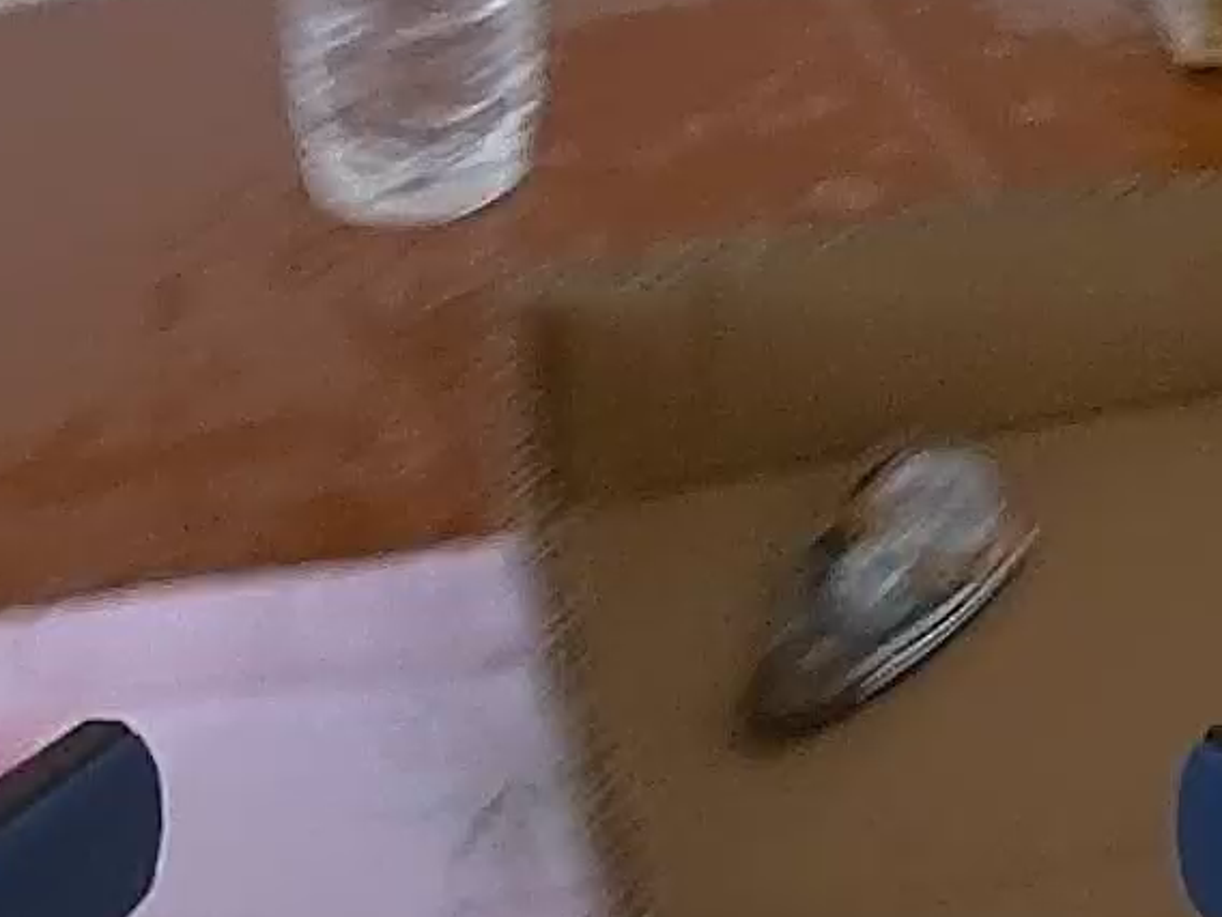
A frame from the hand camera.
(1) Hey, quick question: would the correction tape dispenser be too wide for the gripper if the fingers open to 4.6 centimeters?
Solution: nope
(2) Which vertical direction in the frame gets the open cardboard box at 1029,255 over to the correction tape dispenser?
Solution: down
